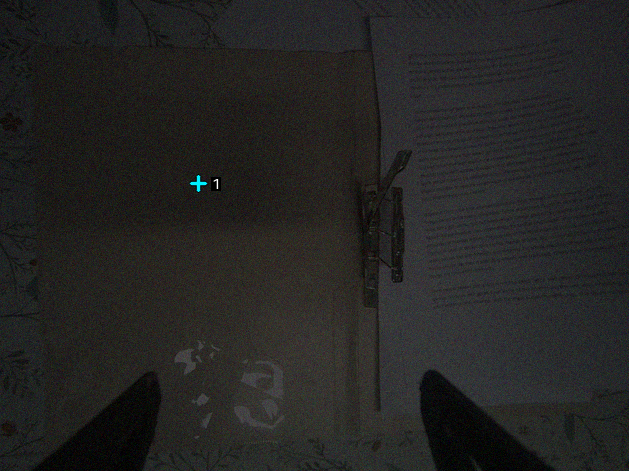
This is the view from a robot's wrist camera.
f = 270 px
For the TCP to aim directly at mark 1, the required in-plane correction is 72 mm to the left and 26 mm up.
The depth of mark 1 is 217 mm.
